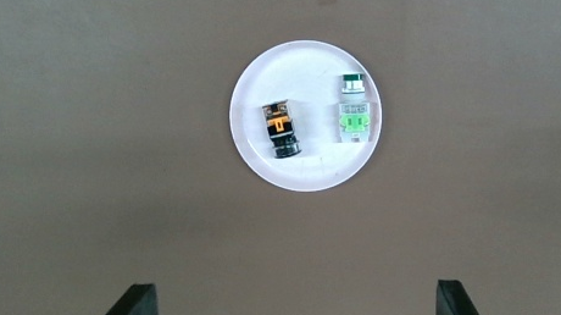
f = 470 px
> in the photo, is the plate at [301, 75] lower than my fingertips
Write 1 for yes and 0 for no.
0
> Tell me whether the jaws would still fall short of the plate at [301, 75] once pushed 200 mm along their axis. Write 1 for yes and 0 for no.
1
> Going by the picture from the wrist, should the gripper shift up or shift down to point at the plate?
up
